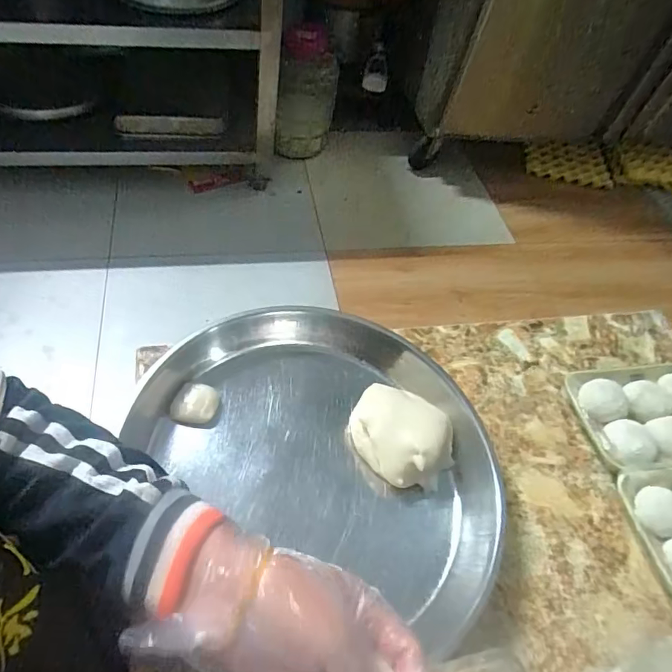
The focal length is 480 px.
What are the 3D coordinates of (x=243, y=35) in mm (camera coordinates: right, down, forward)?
(-231, -739, 1166)

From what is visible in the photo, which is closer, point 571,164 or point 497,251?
point 497,251

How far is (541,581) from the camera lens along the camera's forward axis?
45.9 centimetres

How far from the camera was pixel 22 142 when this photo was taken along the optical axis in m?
1.269

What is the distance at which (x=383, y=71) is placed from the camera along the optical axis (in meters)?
1.716

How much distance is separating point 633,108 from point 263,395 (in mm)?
1584

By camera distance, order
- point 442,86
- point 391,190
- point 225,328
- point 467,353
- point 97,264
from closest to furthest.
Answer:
point 225,328 → point 467,353 → point 97,264 → point 442,86 → point 391,190

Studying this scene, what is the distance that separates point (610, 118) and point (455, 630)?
5.380 feet

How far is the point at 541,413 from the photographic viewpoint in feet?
1.872

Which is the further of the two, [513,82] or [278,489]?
[513,82]

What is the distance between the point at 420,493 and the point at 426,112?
1285 millimetres

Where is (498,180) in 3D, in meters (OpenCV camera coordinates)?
(0.533, -0.519, 1.671)

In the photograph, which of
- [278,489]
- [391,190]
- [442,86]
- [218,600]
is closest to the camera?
[218,600]

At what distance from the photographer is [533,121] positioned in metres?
1.521

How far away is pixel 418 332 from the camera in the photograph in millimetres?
610

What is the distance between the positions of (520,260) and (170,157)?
1.056 m

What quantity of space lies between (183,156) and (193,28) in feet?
1.146

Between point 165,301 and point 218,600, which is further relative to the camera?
point 165,301

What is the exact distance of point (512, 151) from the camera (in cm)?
161.1

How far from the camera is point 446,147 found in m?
1.562

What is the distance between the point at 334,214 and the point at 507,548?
116.8 cm

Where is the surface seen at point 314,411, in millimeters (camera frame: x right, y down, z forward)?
(-25, 81, 518)

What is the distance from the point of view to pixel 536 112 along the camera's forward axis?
150.0 cm
